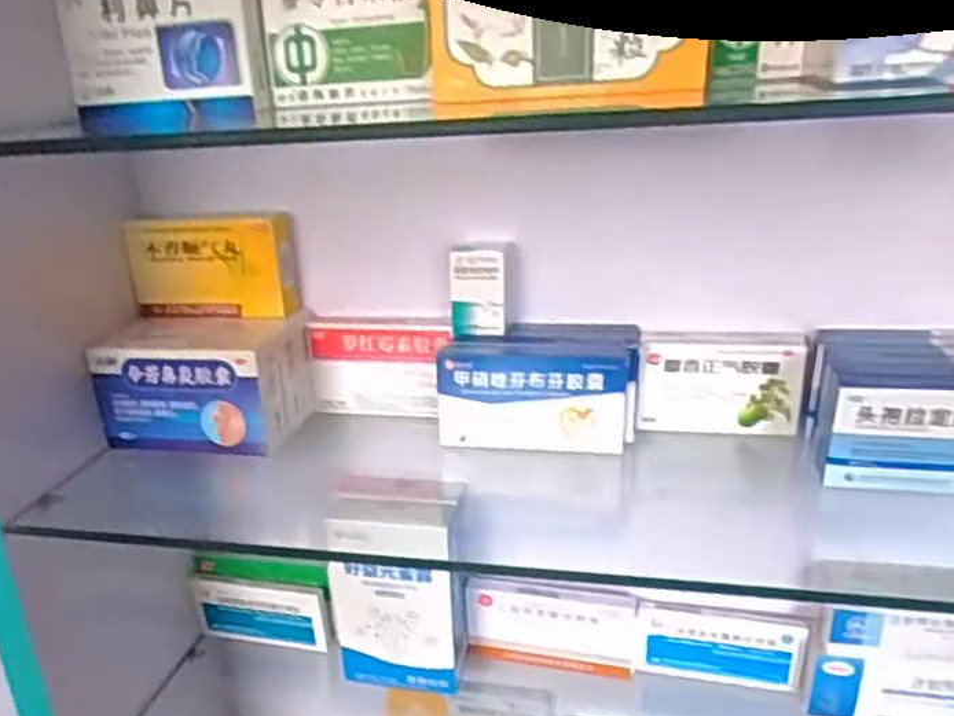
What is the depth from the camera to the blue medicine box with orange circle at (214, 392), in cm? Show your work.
Edge pixels: (92, 389), (313, 383)
Actual span parallel to the image plane ≈ 17.1 cm
Span in pixels = √((313 - 92)² + (389 - 383)²) = 221 px
Focal length ≈ 880 px
Distance from the camera = focal length × actual span / span in pixels = 880 × 17.1 / 221 = 68.1 cm
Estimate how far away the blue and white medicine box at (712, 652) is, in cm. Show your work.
Edge pixels: (637, 634), (804, 657)
Actual span parallel to the image plane ≈ 14.0 cm
Span in pixels = √((804 - 637)² + (657 - 634)²) = 169 px
Distance from the camera = focal length × actual span / span in pixels = 880 × 14.0 / 169 = 72.9 cm
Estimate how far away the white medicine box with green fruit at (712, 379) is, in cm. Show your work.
Edge pixels: (639, 379), (805, 383)
Actual span parallel to the image plane ≈ 11.7 cm
Span in pixels = √((805 - 639)² + (383 - 379)²) = 166 px
Distance from the camera = focal length × actual span / span in pixels = 880 × 11.7 / 166 = 62.0 cm
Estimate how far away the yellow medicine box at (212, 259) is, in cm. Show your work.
Edge pixels: (128, 272), (298, 265)
Actual span parallel to the image plane ≈ 13.3 cm
Span in pixels = √((298 - 128)² + (272 - 265)²) = 170 px
Distance from the camera = focal length × actual span / span in pixels = 880 × 13.3 / 170 = 68.8 cm
